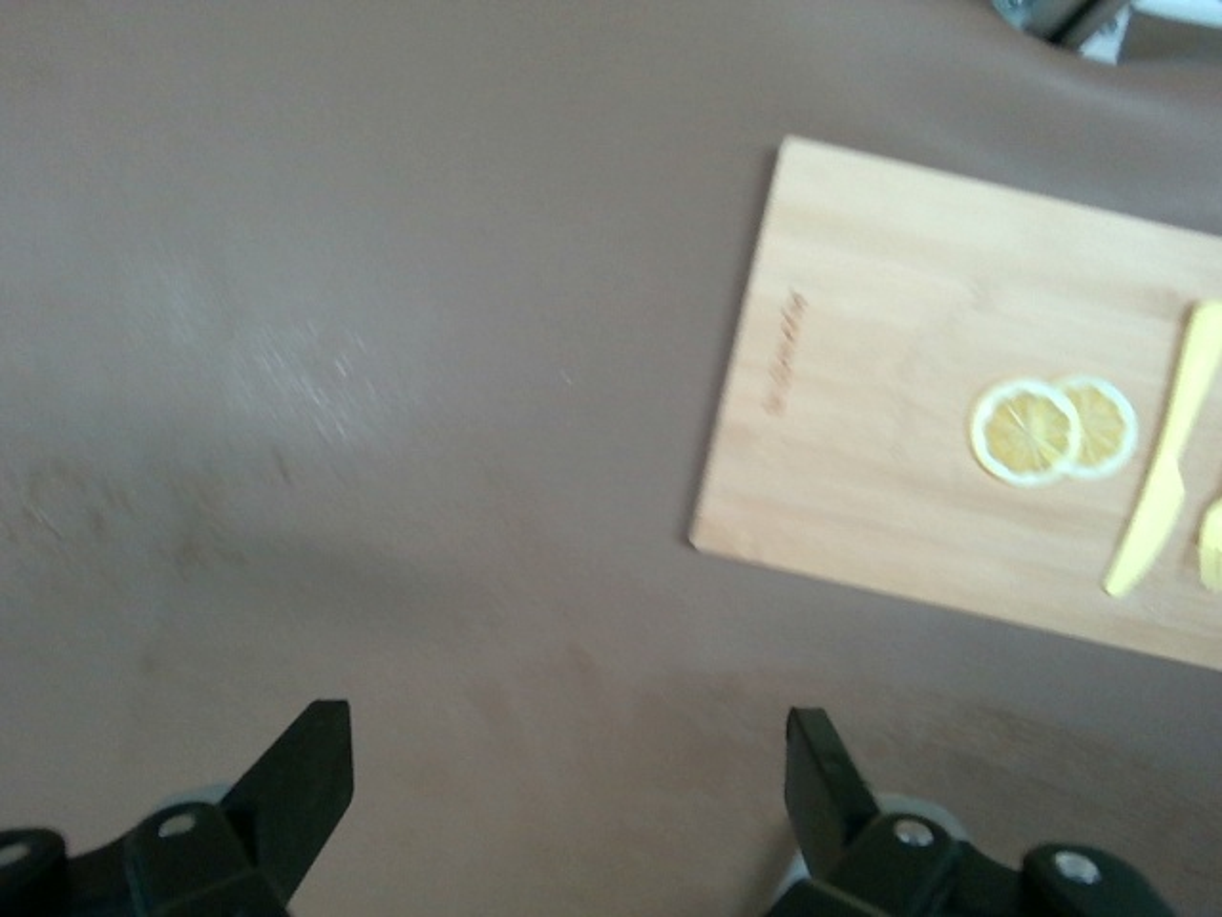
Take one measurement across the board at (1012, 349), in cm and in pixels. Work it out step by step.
Real span ~ 24.0 cm
Edges: (952, 608), (1048, 198)
Span in pixels = sqrt((1048 - 952)**2 + (608 - 198)**2) = 421 px
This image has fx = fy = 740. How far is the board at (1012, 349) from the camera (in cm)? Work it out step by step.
Distance = focal length * real span / span in pixels = 740 * 24.0 / 421 = 42.2 cm
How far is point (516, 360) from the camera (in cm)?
43.4
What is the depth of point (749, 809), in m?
0.428
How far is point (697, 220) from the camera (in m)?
0.434
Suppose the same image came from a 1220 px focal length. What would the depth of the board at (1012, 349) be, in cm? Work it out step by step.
Distance = focal length * real span / span in pixels = 1220 * 24.0 / 421 = 69.5 cm
